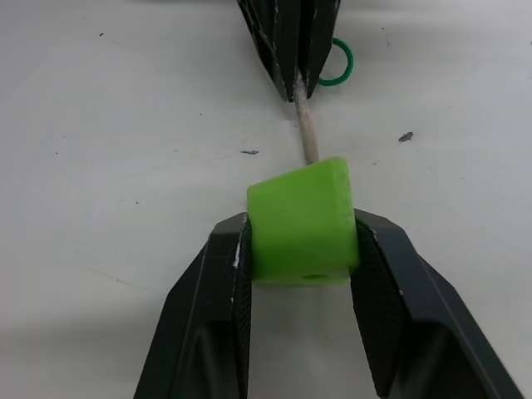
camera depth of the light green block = 8.2 cm
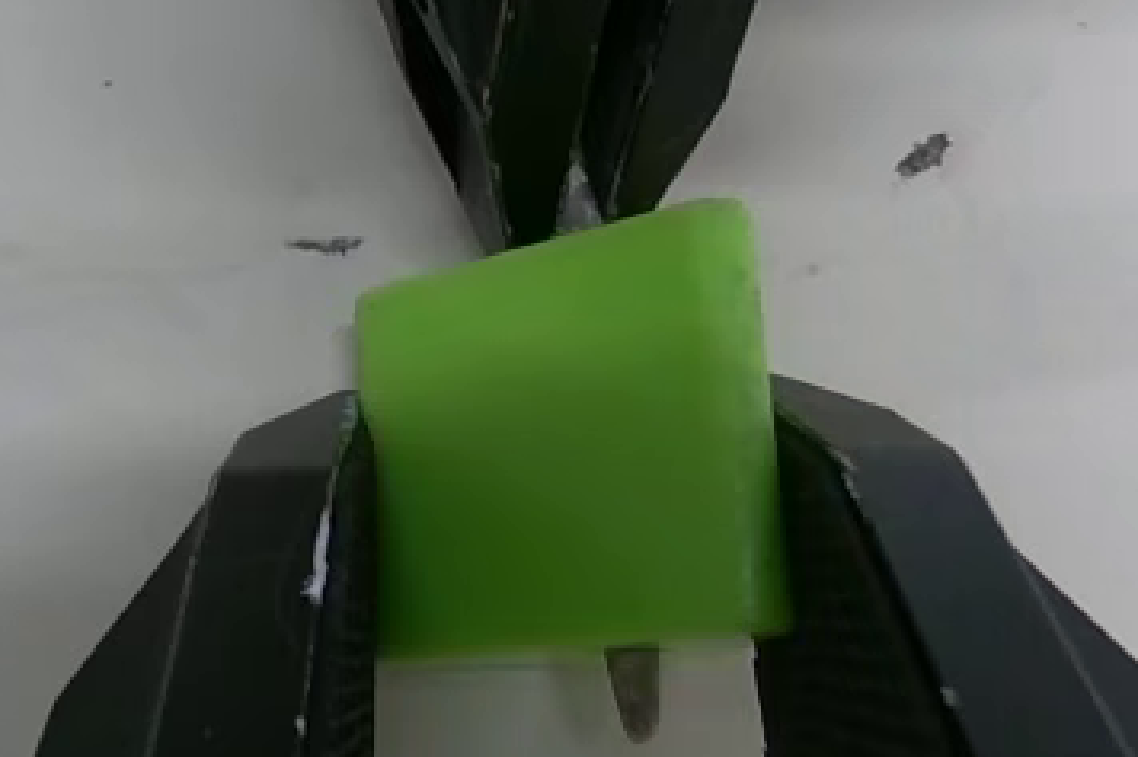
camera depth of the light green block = 8.3 cm
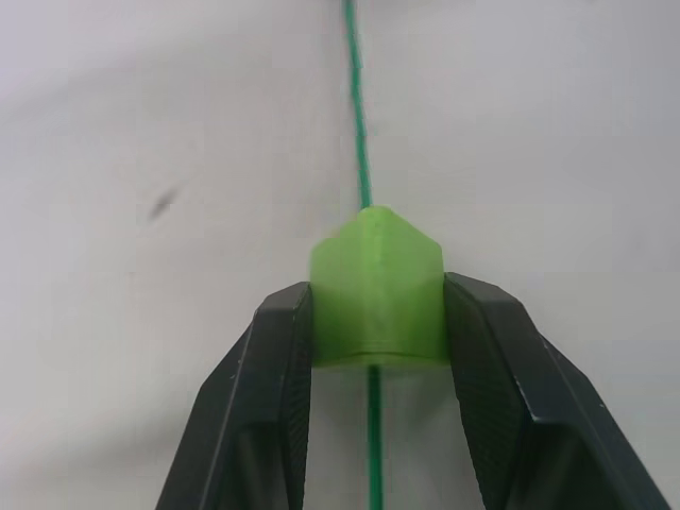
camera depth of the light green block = 8.1 cm
